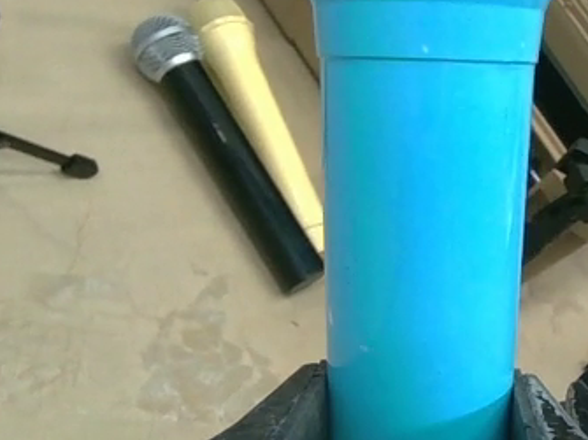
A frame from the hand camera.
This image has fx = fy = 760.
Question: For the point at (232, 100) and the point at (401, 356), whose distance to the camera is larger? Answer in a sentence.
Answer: Of the point at (232, 100) and the point at (401, 356), the one farther from the camera is the point at (232, 100).

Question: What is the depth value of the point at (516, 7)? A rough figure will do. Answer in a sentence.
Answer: The distance from the camera to the point at (516, 7) is 0.11 metres.

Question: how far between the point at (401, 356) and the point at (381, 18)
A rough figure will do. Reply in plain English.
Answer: Straight-line distance, the point at (401, 356) to the point at (381, 18): 0.05 metres.

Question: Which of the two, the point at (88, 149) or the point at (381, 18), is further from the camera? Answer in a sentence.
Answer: Between the point at (381, 18) and the point at (88, 149), the one that lies farther from the camera is the point at (88, 149).

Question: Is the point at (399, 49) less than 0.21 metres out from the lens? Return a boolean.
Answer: True

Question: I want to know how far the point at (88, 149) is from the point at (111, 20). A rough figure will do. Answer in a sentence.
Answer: Measured point to point, the point at (88, 149) and the point at (111, 20) are 0.13 metres apart.

